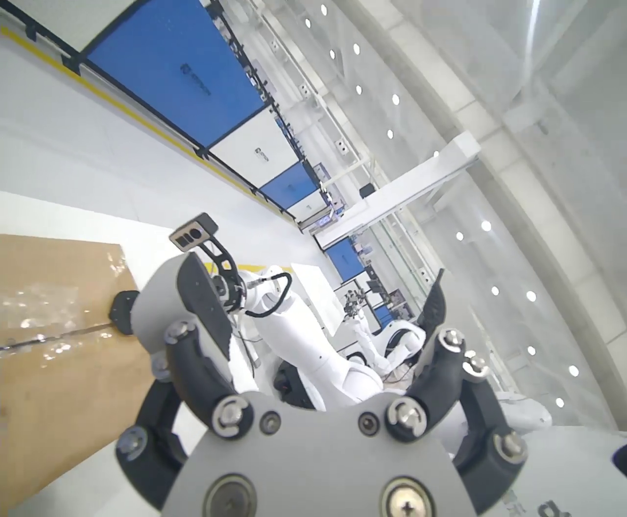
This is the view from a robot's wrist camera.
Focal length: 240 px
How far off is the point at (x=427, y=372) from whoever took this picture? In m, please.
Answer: 0.071 m
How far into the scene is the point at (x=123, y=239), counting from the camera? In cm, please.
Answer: 53.7 cm
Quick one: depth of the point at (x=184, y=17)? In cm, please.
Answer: 162.4 cm
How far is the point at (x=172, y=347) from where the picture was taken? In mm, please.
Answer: 73 mm
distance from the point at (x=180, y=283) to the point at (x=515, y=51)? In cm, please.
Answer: 502.6 cm
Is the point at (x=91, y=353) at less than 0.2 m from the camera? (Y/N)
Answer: N
